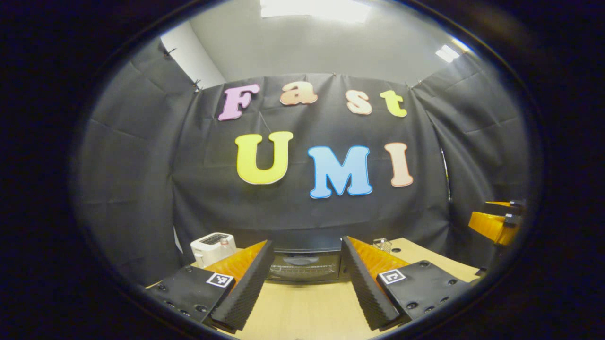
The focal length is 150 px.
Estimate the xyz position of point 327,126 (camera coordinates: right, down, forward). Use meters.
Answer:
(0.160, -0.333, 0.896)

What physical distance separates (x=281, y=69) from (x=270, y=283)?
3.227 m

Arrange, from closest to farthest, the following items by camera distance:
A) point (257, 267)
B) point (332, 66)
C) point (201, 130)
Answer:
1. point (257, 267)
2. point (201, 130)
3. point (332, 66)

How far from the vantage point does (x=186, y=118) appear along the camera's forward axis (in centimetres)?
89.1

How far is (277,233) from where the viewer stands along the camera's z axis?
77.6 centimetres

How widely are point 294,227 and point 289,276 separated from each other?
0.345 m

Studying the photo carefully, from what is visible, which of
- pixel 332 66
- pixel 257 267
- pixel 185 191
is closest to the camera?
pixel 257 267

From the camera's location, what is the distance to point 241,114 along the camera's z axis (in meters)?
0.942

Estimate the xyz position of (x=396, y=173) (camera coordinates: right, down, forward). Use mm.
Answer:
(594, -1, 819)

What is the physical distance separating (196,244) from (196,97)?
4.464 feet

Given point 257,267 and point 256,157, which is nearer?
point 257,267

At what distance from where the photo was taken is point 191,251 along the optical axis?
0.733m

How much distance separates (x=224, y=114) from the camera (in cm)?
94.5

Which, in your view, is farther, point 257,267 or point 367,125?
point 367,125

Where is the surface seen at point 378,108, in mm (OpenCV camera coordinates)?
(572, -545, 931)

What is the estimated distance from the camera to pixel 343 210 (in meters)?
0.787

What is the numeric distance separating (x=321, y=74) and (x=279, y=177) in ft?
3.354

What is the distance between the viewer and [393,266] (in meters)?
0.071

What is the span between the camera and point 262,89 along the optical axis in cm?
98.9

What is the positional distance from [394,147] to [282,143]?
0.729 m

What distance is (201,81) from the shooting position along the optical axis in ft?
3.567

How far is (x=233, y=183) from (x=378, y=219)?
881mm

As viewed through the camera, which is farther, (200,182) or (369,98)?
(369,98)
